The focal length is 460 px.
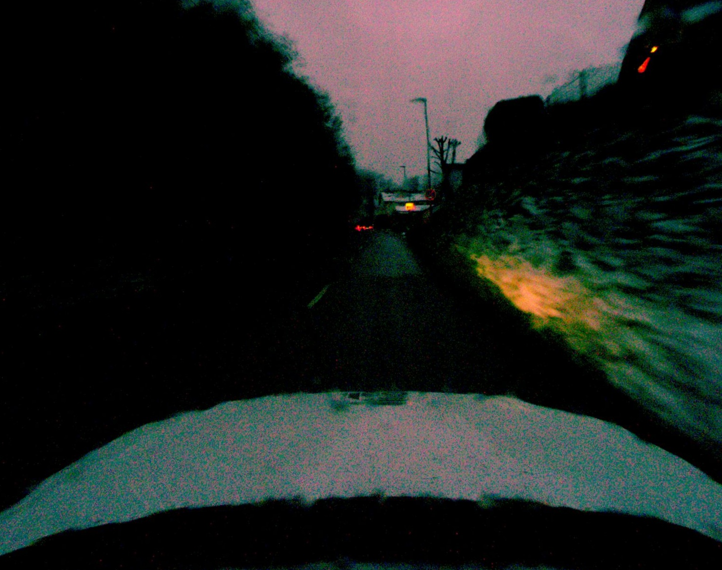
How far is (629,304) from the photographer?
4388 mm

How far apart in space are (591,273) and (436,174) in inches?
728

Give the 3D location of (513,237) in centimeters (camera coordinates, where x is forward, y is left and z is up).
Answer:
(822, -283, 86)

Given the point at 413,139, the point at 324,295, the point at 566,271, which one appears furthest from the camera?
the point at 413,139

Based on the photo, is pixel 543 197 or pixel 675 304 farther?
pixel 543 197

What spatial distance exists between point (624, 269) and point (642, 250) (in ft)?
0.87

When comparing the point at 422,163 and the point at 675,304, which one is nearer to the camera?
the point at 675,304

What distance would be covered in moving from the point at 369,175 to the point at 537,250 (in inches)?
1308

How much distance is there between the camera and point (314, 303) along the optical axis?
29.3 feet

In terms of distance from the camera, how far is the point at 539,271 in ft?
20.7

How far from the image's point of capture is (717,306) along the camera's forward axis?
11.8 ft

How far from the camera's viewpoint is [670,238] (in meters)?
4.63

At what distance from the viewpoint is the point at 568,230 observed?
21.6ft

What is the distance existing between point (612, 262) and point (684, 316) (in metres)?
1.54

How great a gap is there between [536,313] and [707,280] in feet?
6.35

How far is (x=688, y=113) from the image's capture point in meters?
5.77

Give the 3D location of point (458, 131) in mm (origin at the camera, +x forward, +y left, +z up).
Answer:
(22221, -5129, 7604)

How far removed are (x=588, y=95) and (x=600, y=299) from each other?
616 cm

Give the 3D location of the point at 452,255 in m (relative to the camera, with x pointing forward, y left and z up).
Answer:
(11.30, -2.35, 0.73)

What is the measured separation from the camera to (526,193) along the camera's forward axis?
941 cm

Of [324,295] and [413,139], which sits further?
[413,139]

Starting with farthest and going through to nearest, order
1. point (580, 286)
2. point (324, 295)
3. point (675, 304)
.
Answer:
point (324, 295)
point (580, 286)
point (675, 304)

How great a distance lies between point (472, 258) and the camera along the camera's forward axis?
30.7ft
